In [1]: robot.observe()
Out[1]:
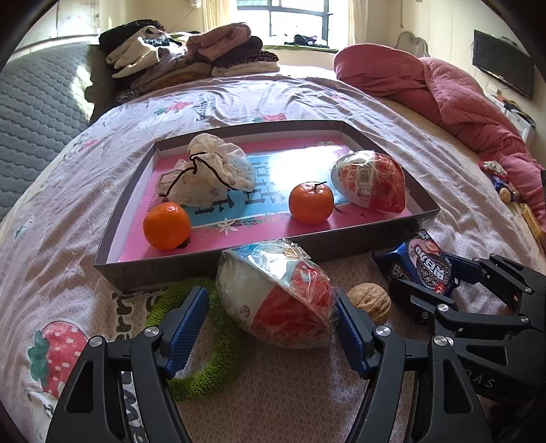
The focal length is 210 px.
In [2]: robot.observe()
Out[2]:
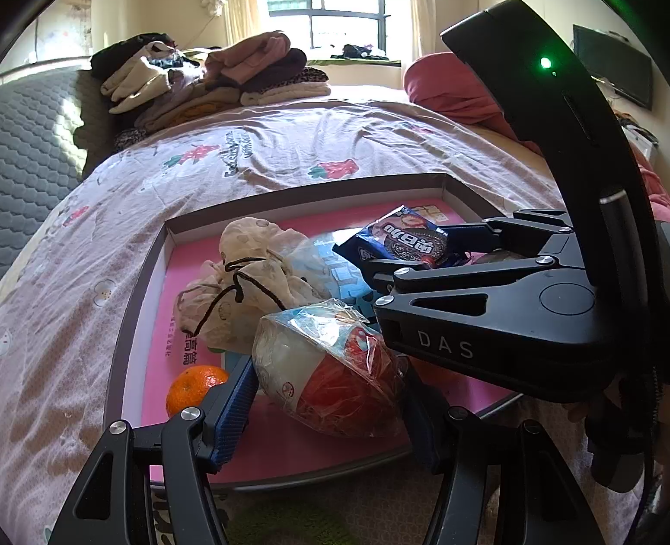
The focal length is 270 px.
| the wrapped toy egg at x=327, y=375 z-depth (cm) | 8 |
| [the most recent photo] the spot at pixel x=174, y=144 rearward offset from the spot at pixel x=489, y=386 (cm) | 38 |
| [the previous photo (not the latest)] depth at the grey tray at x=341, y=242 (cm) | 14 |
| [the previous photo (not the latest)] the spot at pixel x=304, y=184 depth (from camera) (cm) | 17 |
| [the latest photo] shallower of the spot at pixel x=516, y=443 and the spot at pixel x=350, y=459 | spot at pixel x=516, y=443 |
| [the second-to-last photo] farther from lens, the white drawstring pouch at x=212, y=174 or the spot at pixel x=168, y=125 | spot at pixel x=168, y=125 |
